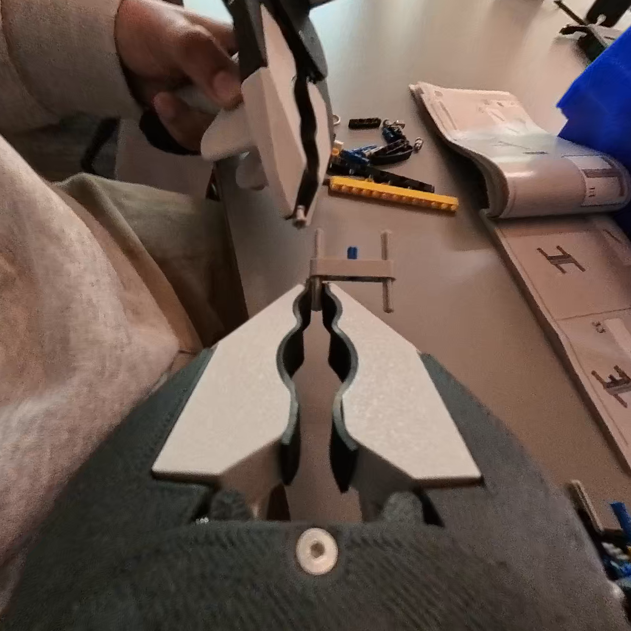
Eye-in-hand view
distance between the surface at [284, 31] and the grey beam assembly near [350, 266] ... 13.7cm
distance between the yellow beam near [391, 194] and the open instruction booklet near [529, 154] ... 12.1cm
distance between the surface at [73, 369] and the surface at [175, 306] ... 10.3cm
distance between the surface at [471, 232] and the surface at [334, 222] ... 10.8cm
distance between the surface at [191, 51] and the surface at [255, 238] ... 9.9cm
estimated depth of the surface at [255, 238] ... 22.4cm
range delta the open instruction booklet near [529, 154] minus the grey beam assembly near [350, 266] ... 12.0cm
deeper of the surface at [284, 31] and the surface at [471, 232] ... the surface at [471, 232]
